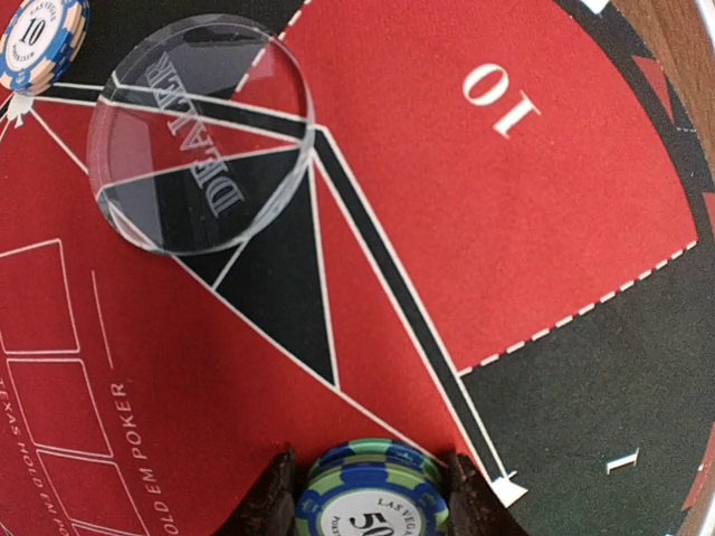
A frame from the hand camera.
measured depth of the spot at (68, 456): 9.6 cm.
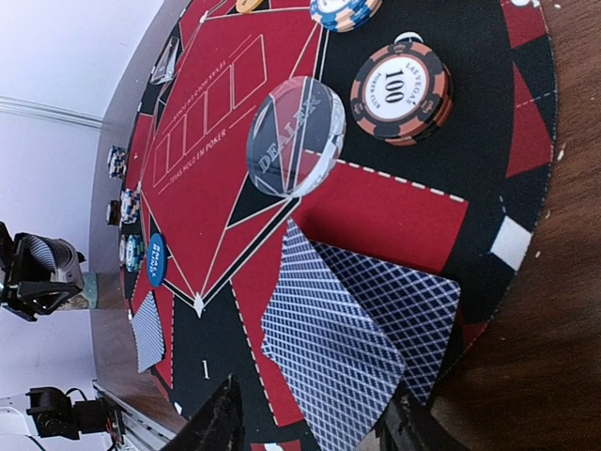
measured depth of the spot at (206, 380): 19.4 cm.
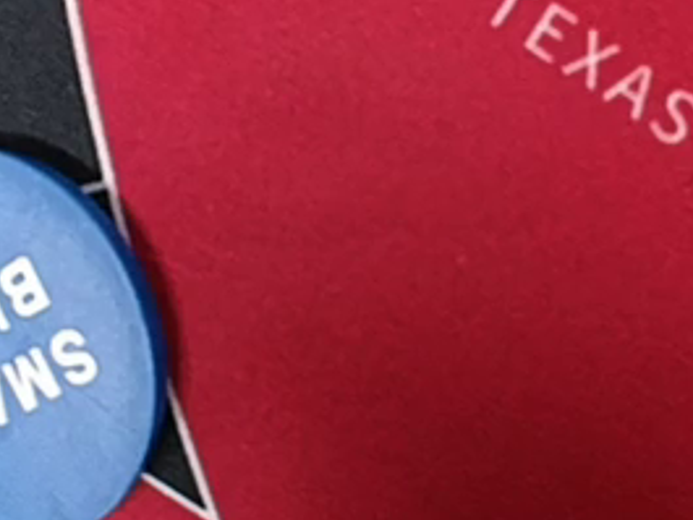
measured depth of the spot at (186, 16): 9.2 cm.
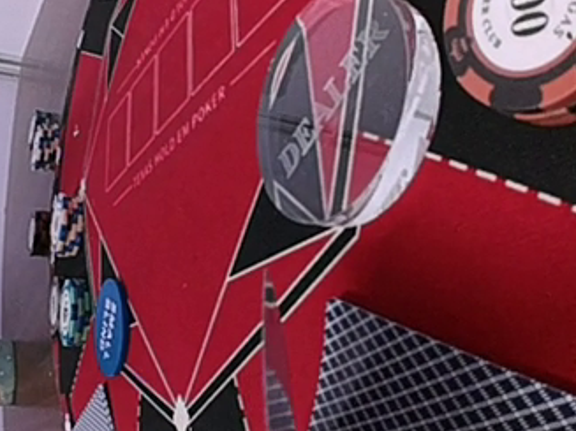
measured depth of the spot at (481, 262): 10.7 cm.
